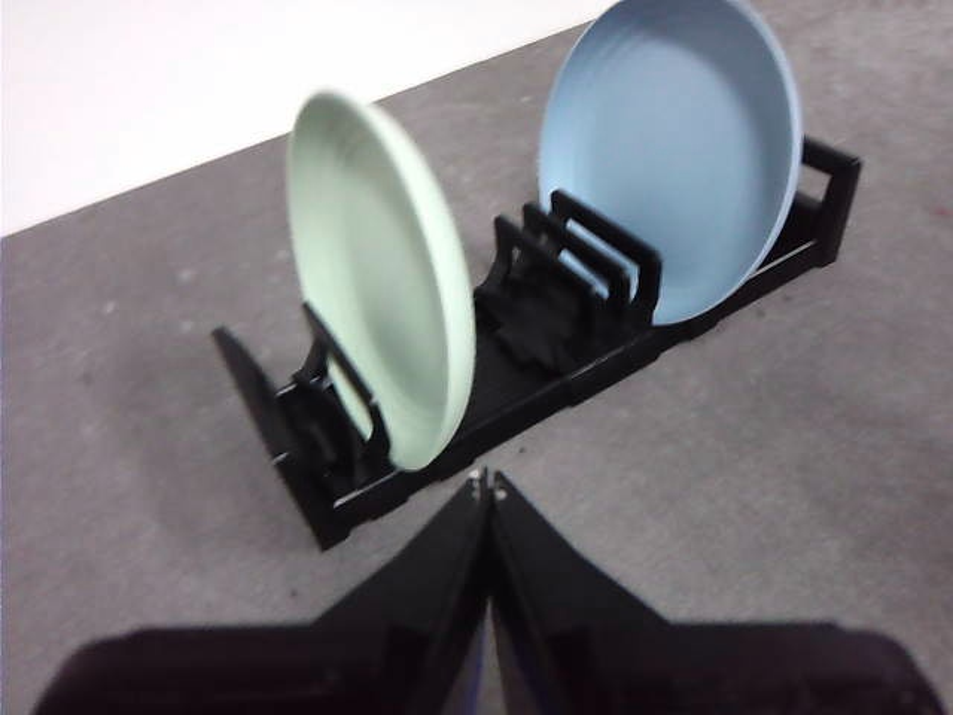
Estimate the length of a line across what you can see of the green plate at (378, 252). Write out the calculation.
Real size ≈ 18.2 cm
Opposite edges: (327, 93), (438, 451)
Apparent size = √((438 - 327)² + (451 - 93)²) = 375 px
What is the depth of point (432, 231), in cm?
27.6
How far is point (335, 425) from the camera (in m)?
0.41
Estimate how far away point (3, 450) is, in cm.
45.9
